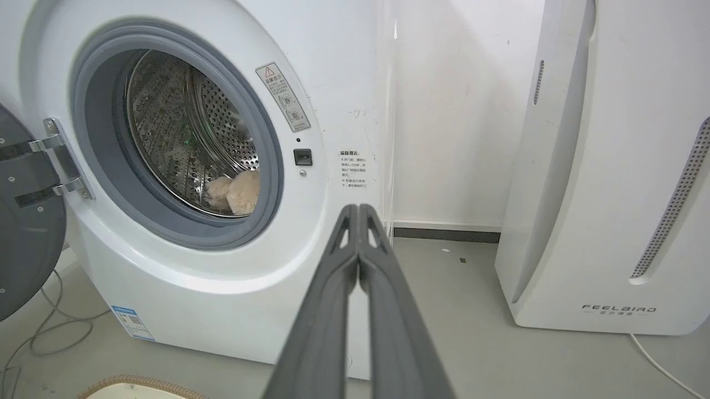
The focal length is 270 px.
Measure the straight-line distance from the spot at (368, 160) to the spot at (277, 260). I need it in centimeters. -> ~24.0 centimeters
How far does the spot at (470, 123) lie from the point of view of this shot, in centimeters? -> I'd say 77.1 centimeters.
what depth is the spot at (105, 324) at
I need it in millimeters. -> Maybe 719 millimeters.
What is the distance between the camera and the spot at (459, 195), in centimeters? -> That's 87.8 centimeters.
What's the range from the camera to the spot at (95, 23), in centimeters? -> 32.2 centimeters from the camera.
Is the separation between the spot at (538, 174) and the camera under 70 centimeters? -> yes
